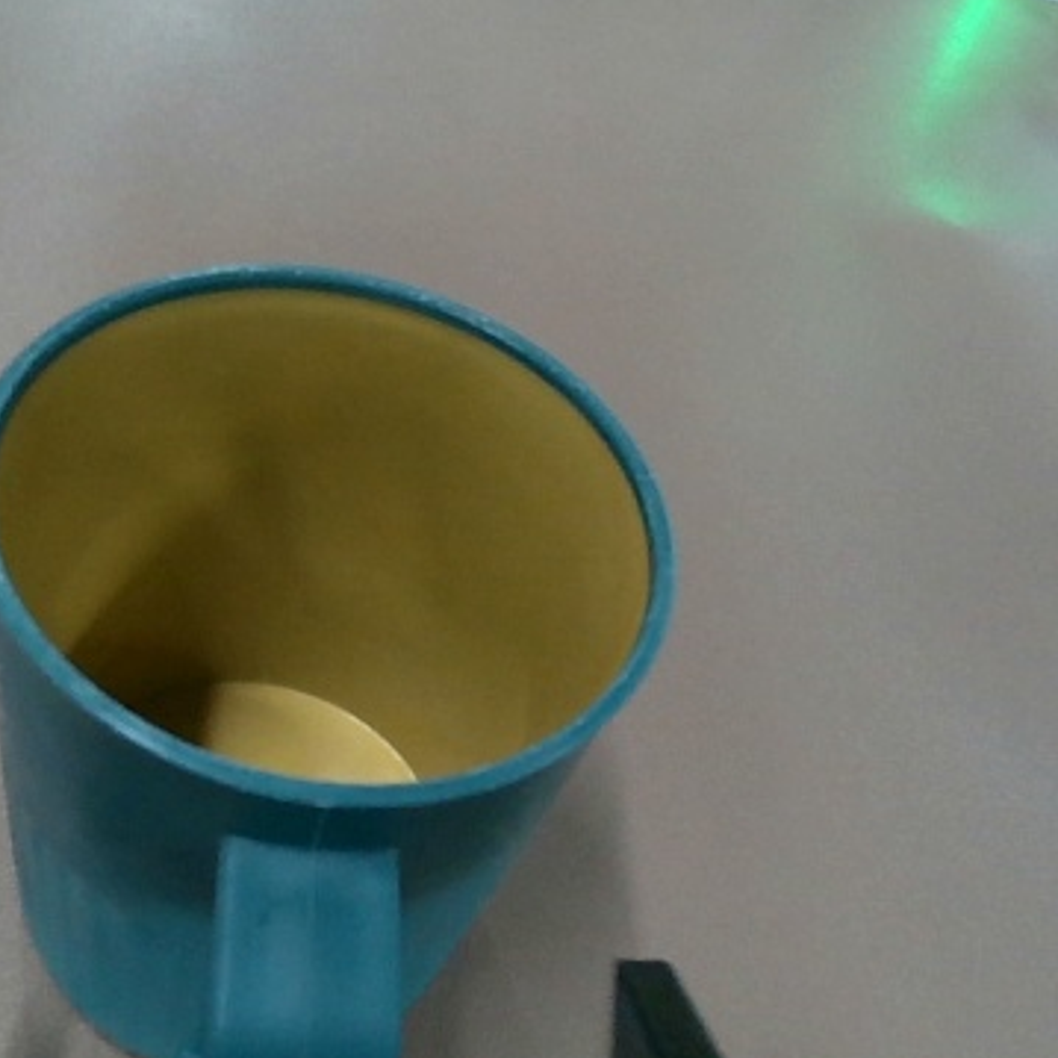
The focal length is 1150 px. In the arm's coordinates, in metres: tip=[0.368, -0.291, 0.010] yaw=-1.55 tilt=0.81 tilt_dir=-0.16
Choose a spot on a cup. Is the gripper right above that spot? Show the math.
Cup: at (325, 564)
Where the gripper would land: (274, 1028)
Error right in the picture ≈ 0.002 m
Error up in the picture ≈ 0.062 m
Picture right, in the arm's axes = (cos(yaw), sin(yaw)) = (cos(-1.55), sin(-1.55)) = (0.021, -1.000)
Picture up, in the arm's axes = (-sin(yaw), cos(yaw)) = (1.000, 0.021)
Move = error right × picture right + error up × picture up = 0.002 × (0.021, -1.000) + 0.062 × (1.000, 0.021) = (0.062, -0.001) m
New position = tip + move = (0.368, -0.291) + (0.062, -0.001) = (0.430, -0.292) m
Distance to move = √(0.062² + (-0.001)²) = 0.062 m
Lined up (within 0.02 m)? 0.062 ≥ 0.02, so no
